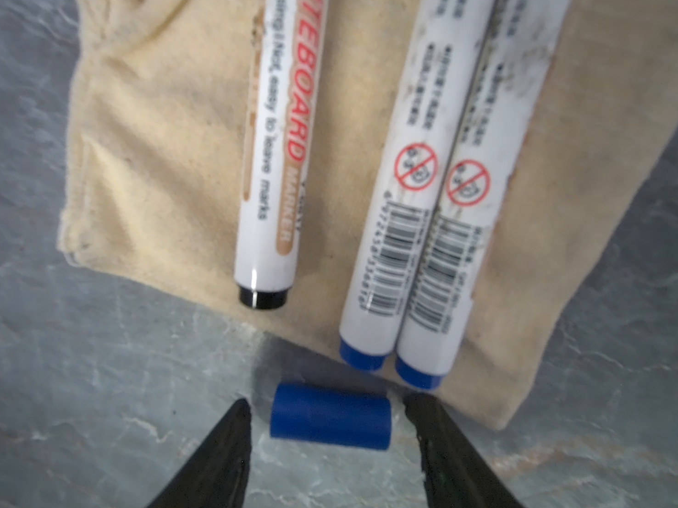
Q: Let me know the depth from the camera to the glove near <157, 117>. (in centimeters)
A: I'd estimate 7.4 cm.
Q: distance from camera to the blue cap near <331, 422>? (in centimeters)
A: About 9.0 cm from the camera.
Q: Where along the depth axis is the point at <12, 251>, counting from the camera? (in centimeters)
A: 9.4 cm.
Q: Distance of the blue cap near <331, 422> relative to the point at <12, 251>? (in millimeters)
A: Estimated: 109 mm.
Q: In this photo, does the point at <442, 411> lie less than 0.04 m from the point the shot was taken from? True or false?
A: false
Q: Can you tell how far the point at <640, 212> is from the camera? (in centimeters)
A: Close to 7.9 cm.
